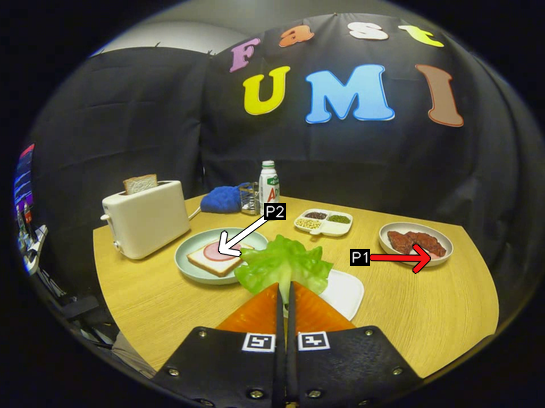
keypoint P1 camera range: 11.2 inches.
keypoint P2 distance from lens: 15.4 inches.
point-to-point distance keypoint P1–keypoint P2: 18.3 inches.
